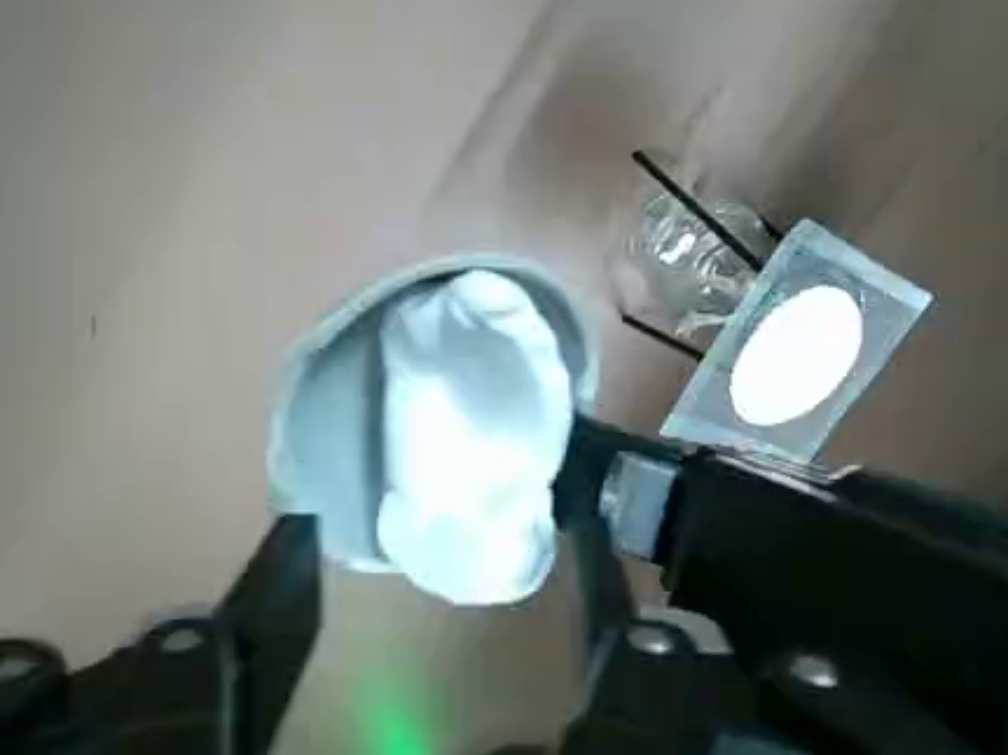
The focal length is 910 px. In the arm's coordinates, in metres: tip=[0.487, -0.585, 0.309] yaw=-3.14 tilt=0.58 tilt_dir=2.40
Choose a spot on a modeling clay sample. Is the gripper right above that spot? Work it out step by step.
Modeling clay sample: pixel (471, 433)
Going straight down, the gripper lands at: (382, 445)
Error right in the picture ≈ 0.015 m
Error up in the picture ≈ 0.006 m
Picture right, in the arm's axes = (cos(yaw), sin(yaw)) = (cos(-3.14), sin(-3.14)) = (-1.000, -0.002)
Picture up, in the arm's axes = (-sin(yaw), cos(yaw)) = (0.002, -1.000)
Move = error right · picture right + error up · picture up = 0.015 · (-1.000, -0.002) + 0.006 · (0.002, -1.000) = (-0.015, -0.006) m
Target = tip + move = (0.487, -0.585) + (-0.015, -0.006) = (0.472, -0.591) m
Distance to move = √((-0.015)² + (-0.006)²) = 0.016 m
Lined up (within 0.02 m)? 0.016 < 0.02, so yes
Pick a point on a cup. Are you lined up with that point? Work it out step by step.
Cup: pixel (316, 372)
Going straight down, the gripper lands at: (382, 445)
Error right in the picture ≈ -0.008 m
Error up in the picture ≈ 0.011 m
Picture right, in the arm's axes = (cos(yaw), sin(yaw)) = (cos(-3.14), sin(-3.14)) = (-1.000, -0.002)
Picture up, in the arm's axes = (-sin(yaw), cos(yaw)) = (0.002, -1.000)
Move = error right · picture right + error up · picture up = -0.008 · (-1.000, -0.002) + 0.011 · (0.002, -1.000) = (0.008, -0.011) m
Target = tip + move = (0.487, -0.585) + (0.008, -0.011) = (0.495, -0.596) m
Distance to move = √(0.008² + (-0.011)²) = 0.014 m
Lined up (within 0.02 m)? 0.014 < 0.02, so yes
